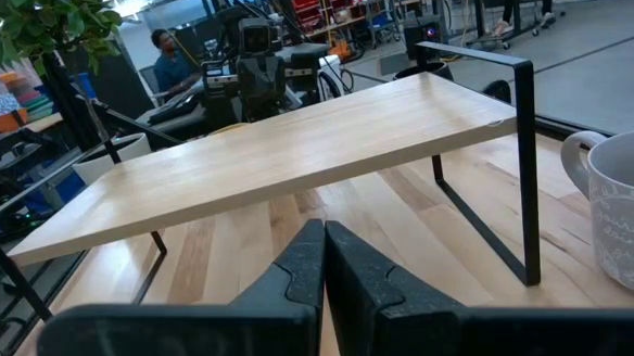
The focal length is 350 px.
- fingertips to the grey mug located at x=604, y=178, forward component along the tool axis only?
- 11.3 centimeters
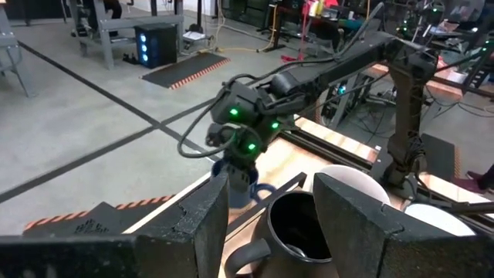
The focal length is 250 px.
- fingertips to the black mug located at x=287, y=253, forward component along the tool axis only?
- 8.2 centimeters
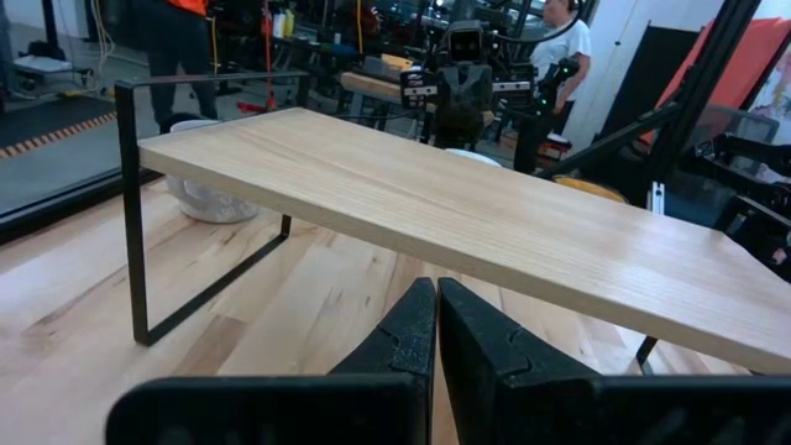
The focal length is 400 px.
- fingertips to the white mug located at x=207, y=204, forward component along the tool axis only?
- 34.6 centimeters
